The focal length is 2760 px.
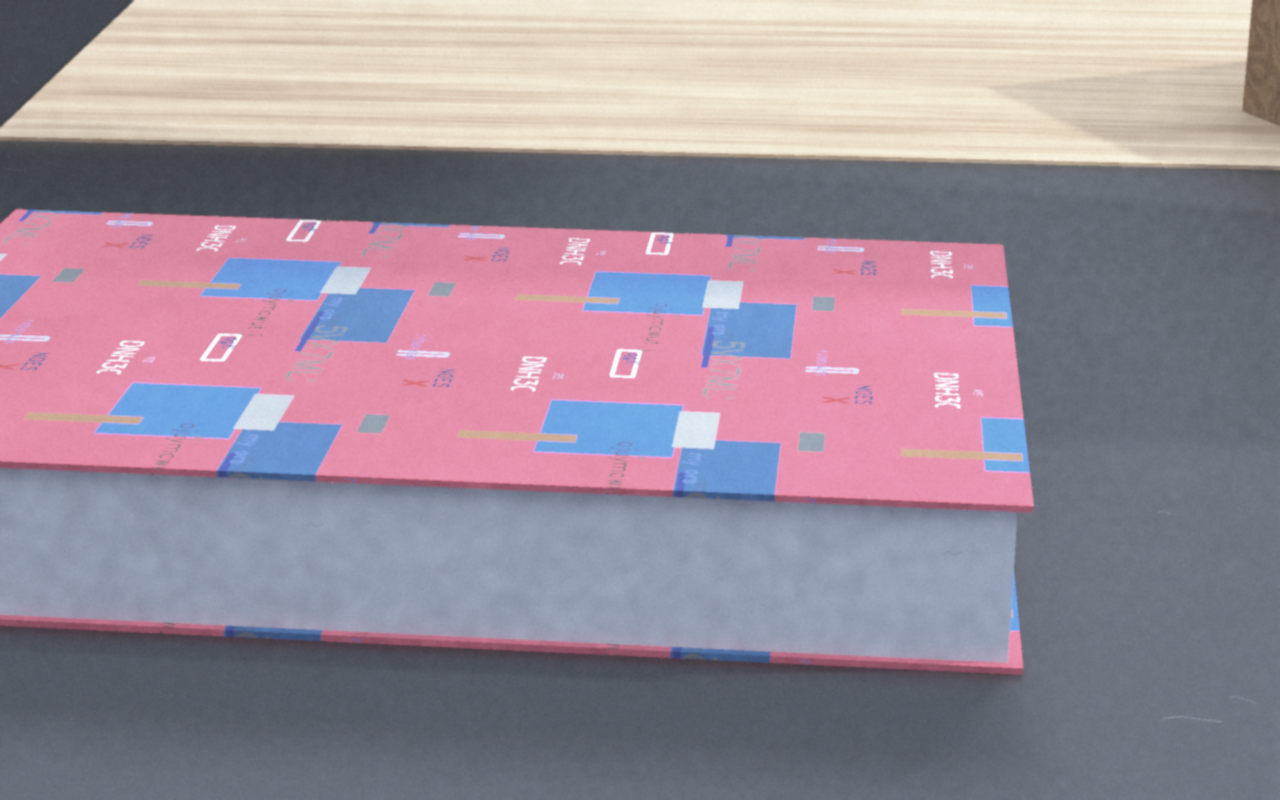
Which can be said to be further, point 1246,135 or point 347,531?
point 1246,135

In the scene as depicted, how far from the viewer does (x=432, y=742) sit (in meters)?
0.361

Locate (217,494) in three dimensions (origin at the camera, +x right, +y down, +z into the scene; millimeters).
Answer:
(-59, 13, 385)

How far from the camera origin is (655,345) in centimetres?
43.3

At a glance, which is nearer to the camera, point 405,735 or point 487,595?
point 405,735

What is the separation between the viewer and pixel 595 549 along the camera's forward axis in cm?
38.2

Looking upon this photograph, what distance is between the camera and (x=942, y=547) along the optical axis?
37.8cm

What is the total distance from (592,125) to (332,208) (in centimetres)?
8.8

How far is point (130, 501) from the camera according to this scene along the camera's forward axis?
1.267 feet

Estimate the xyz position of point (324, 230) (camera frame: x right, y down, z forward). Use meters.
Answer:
(-0.056, -0.030, 0.490)

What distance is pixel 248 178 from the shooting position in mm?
614

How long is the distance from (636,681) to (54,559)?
0.085 meters

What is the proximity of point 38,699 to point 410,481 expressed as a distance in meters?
0.058

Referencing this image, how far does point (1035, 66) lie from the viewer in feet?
2.358

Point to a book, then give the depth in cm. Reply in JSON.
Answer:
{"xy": [511, 439], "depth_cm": 39.4}

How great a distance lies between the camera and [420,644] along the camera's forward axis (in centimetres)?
38.8

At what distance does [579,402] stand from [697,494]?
38 millimetres
